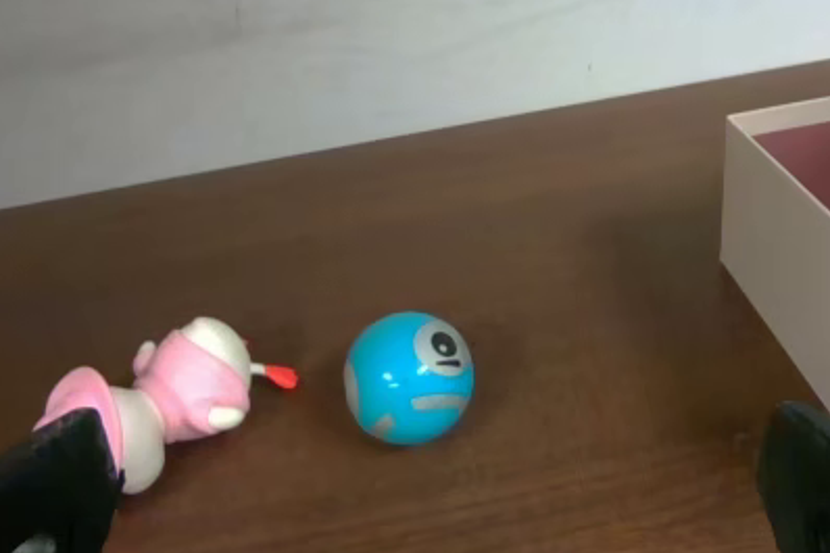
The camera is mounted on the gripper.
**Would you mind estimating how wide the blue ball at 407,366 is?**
5.6 cm

